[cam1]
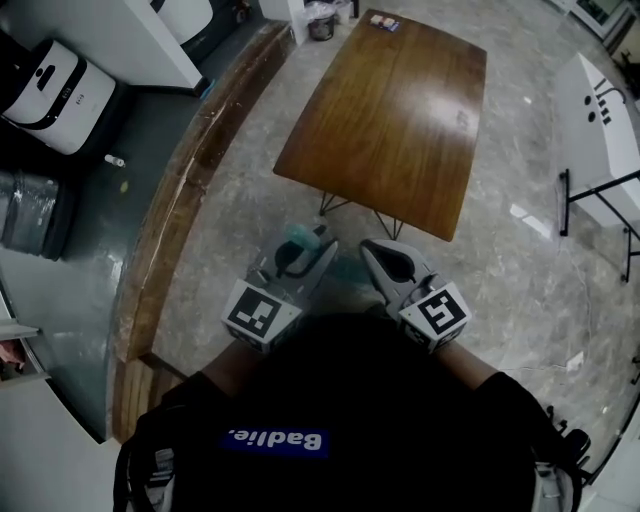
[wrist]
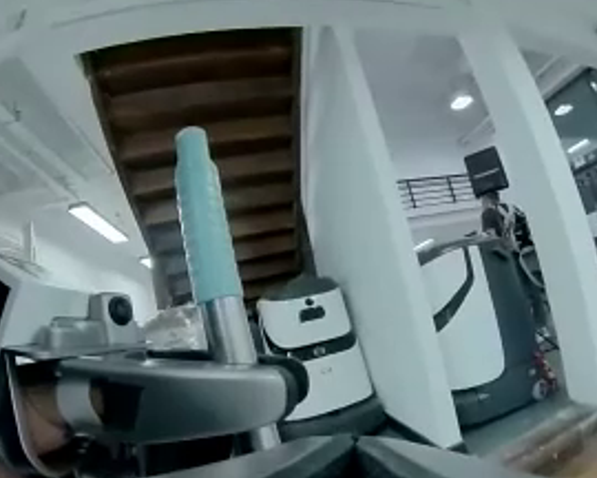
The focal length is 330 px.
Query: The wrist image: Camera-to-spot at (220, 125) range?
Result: Roughly 2.20 m.
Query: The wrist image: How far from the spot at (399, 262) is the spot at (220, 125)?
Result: Roughly 1.51 m.
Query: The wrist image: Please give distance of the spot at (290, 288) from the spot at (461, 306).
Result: Roughly 1.02 m.
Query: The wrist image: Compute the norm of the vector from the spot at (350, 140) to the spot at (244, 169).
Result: Roughly 0.92 m.
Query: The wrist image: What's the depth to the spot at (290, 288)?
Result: Roughly 2.05 m.
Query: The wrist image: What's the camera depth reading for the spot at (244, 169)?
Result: Roughly 2.39 m.
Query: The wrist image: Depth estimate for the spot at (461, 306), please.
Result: Roughly 1.62 m.
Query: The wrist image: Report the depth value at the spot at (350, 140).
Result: Roughly 1.74 m.
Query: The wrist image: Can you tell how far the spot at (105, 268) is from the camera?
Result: Roughly 3.93 m.
